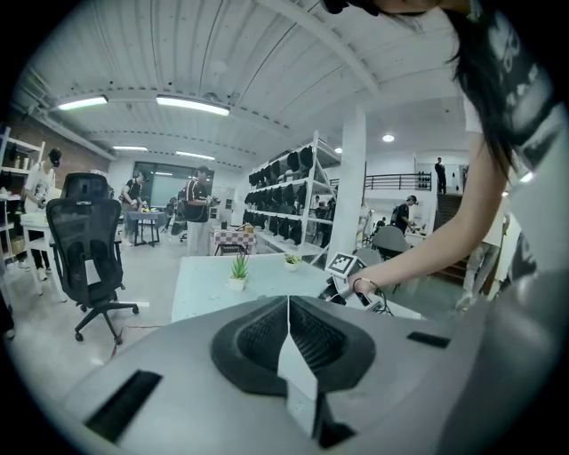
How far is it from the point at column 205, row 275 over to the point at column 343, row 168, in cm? 180.4 cm.
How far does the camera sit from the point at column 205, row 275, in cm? 45.7 cm.
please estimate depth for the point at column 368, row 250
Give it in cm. 136.7 cm.
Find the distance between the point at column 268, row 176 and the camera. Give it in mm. 2222 mm.
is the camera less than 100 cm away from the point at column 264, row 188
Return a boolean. False
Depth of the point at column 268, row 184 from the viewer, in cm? 254.7 cm.
